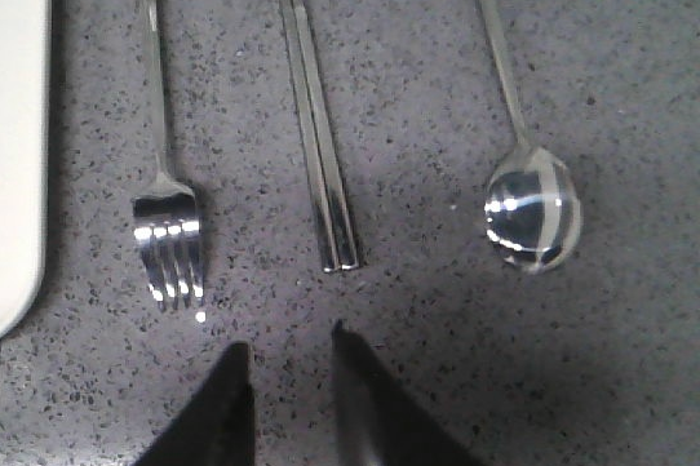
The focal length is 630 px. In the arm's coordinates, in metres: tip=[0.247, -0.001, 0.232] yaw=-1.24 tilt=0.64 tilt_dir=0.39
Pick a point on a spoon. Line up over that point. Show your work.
Spoon: at (532, 203)
Spot straight below the gripper: (313, 388)
Gap right in the image ≈ 0.086 m
Gap up in the image ≈ 0.067 m
Image right, in the arm's axes = (cos(yaw), sin(yaw)) = (cos(-1.24), sin(-1.24)) = (0.325, -0.946)
Image up, in the arm's axes = (-sin(yaw), cos(yaw)) = (0.946, 0.325)
Move = gap right × image right + gap up × image up = 0.086 × (0.325, -0.946) + 0.067 × (0.946, 0.325) = (0.091, -0.060) m
Goal = tip + move = (0.247, -0.001) + (0.091, -0.060) = (0.338, -0.061) m
Distance to move = √(0.091² + (-0.060)²) = 0.109 m
Lined up before the move (within 0.02 m)? 0.109 ≥ 0.02, so no
